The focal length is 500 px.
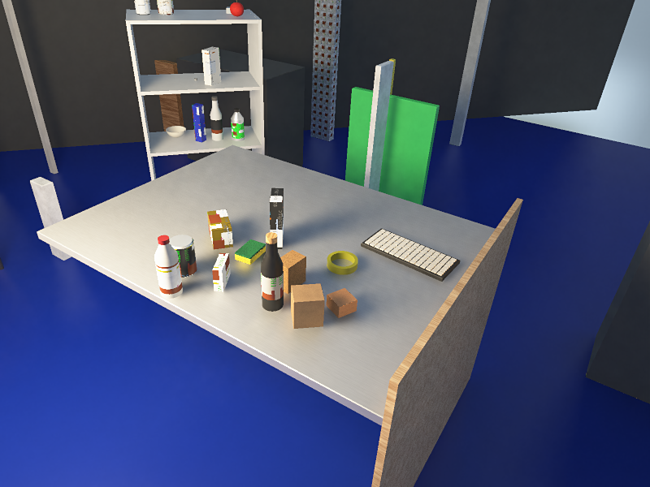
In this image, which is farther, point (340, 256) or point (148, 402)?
point (148, 402)

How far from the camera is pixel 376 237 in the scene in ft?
5.55

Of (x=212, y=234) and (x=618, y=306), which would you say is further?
(x=618, y=306)

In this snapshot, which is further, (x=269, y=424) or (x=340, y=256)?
(x=269, y=424)

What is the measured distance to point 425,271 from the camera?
5.078 ft

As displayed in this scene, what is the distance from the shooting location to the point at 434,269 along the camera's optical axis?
5.082 ft

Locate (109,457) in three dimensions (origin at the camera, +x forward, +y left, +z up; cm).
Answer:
(181.7, 78.8, -78.2)

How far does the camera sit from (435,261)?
1590mm

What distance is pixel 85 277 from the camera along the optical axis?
2.69 meters

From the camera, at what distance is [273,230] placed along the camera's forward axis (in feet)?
5.23

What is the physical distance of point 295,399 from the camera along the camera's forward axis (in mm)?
2071

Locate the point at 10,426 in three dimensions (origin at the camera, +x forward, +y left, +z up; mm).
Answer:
(1905, 1206, -702)

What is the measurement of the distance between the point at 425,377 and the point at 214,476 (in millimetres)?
968

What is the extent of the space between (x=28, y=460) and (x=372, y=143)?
216.4 centimetres

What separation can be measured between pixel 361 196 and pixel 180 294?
855mm

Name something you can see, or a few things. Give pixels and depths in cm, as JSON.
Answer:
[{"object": "can", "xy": [184, 254], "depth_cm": 144.1}, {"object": "box", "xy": [293, 269], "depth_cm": 141.9}, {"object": "keyboard", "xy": [411, 254], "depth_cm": 161.5}]

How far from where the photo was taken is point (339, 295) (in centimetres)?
138.6

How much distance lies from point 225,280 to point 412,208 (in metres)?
0.81
